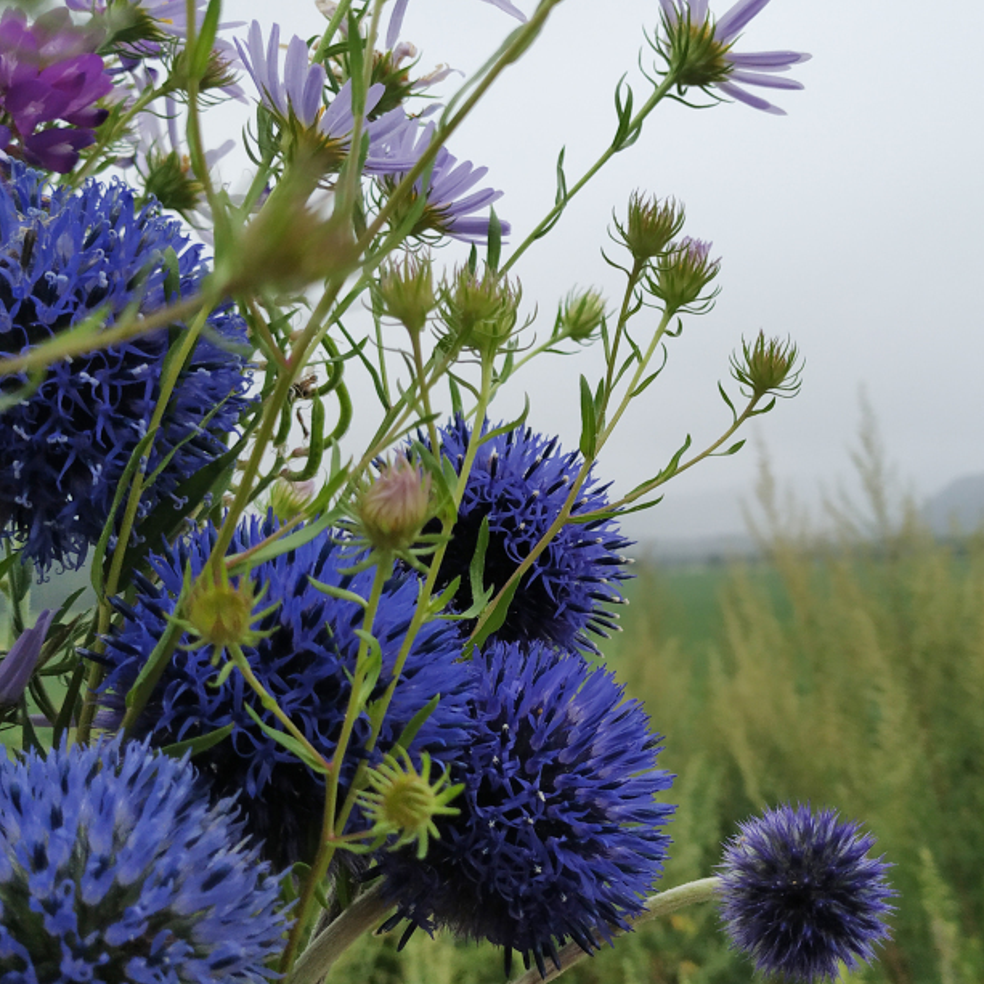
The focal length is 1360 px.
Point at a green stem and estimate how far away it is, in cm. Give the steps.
Position in the image: (134, 514)
Edges: (82, 740), (211, 304)
Size in pixels = √((211 - 82)² + (740 - 304)²) = 455 px
True size ≈ 5.5 cm
Distance from the camera = focal length · true size / size in pixels = 1360 · 5.5 / 455 = 16.4 cm
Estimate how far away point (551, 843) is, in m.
0.179
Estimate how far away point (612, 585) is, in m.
0.226
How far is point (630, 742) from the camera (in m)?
0.192
